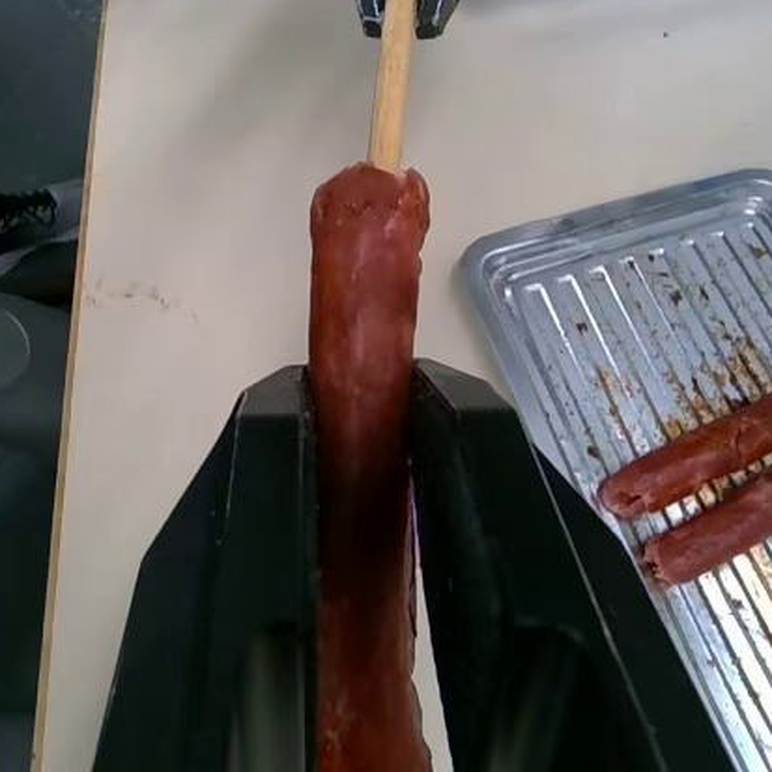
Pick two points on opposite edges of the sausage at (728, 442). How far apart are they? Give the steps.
Actual size: about 1.6 cm
Opposite edges: (718, 421), (741, 467)
Apparent size = sqrt((741 - 718)^2 + (467 - 421)^2) = 51 px
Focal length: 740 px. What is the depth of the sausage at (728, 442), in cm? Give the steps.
Depth = focal length * actual size / apparent size = 740 * 1.6 / 51 = 23.2 cm
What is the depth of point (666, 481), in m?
0.23
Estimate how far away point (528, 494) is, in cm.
6.6
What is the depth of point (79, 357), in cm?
28.7
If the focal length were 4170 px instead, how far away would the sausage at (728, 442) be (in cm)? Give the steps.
Depth = focal length * actual size / apparent size = 4170 * 1.6 / 51 = 130.8 cm
